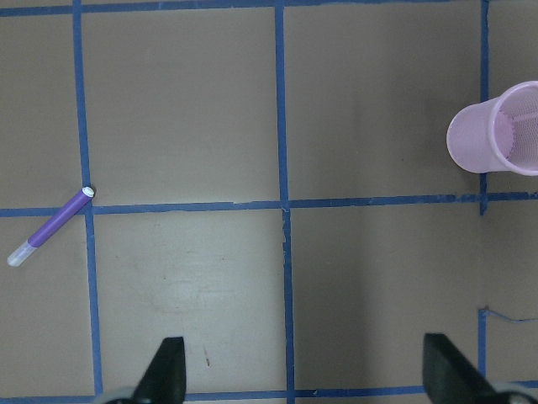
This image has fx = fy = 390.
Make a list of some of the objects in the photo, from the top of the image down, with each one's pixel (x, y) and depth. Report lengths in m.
- pink mesh cup: [500, 133]; 0.464 m
- purple marker: [87, 194]; 0.462 m

